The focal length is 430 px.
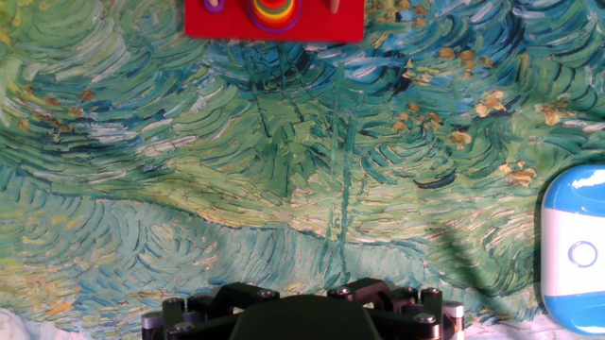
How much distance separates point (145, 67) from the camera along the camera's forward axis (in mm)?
442

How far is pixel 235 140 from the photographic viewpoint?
1.458 ft

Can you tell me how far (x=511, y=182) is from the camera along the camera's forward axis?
1.475 ft

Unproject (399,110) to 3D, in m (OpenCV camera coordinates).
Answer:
(0.097, -0.069, 0.446)

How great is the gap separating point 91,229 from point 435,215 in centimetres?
35.8

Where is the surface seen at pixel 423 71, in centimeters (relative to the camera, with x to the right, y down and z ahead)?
(12.3, -11.0, 44.7)

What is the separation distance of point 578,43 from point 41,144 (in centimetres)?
56.8

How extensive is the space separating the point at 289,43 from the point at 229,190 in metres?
0.165

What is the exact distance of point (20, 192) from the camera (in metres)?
0.441

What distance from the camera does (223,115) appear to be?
0.442 metres

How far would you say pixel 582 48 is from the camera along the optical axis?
0.448 meters

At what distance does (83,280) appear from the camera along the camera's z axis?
1.456ft

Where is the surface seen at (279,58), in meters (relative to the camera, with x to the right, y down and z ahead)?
(-0.028, -0.123, 0.444)

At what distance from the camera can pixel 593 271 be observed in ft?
1.388

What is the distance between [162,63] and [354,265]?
29.1 centimetres

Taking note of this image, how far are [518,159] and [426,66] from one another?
13.7cm

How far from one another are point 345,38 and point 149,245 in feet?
0.967

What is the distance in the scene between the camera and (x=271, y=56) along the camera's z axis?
44.4 centimetres
